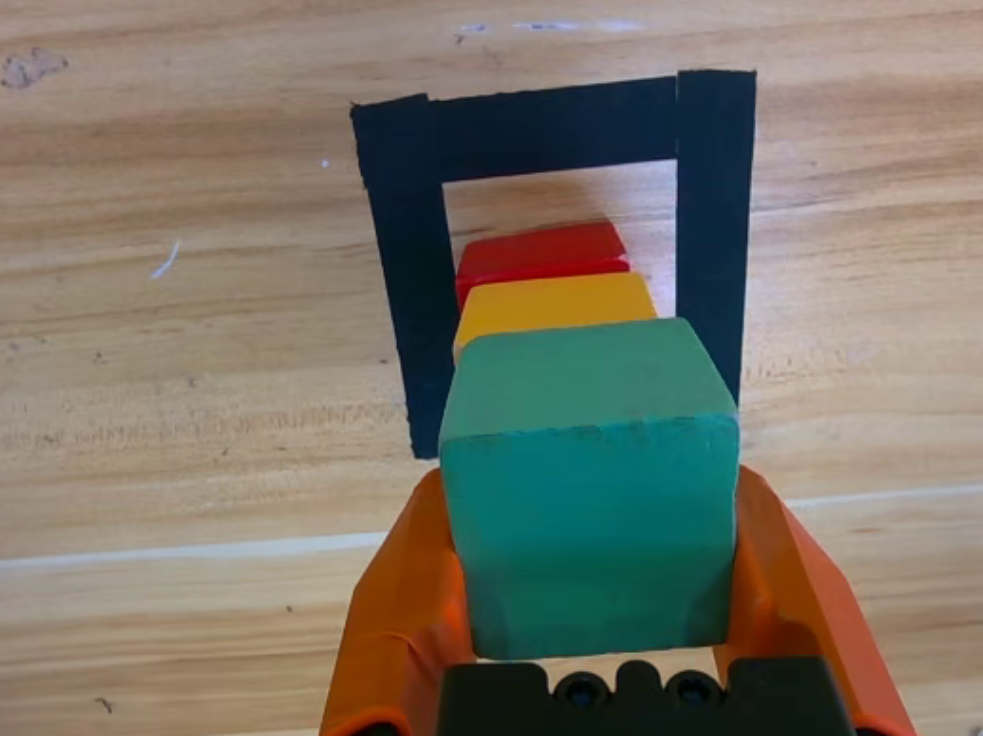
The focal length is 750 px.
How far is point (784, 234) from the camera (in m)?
0.205
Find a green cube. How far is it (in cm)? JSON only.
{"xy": [591, 441], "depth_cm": 9.8}
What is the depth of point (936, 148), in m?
0.195
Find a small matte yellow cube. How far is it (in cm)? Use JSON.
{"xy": [545, 304], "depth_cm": 15.6}
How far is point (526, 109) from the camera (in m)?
0.189
